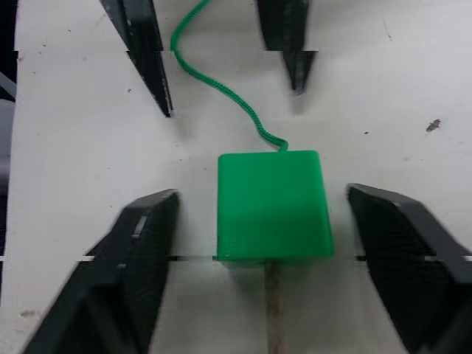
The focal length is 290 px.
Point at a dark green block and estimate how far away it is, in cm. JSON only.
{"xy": [273, 206], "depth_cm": 8.2}
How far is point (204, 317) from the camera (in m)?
0.089
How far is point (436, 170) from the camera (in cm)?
10.4
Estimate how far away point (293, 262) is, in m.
0.085
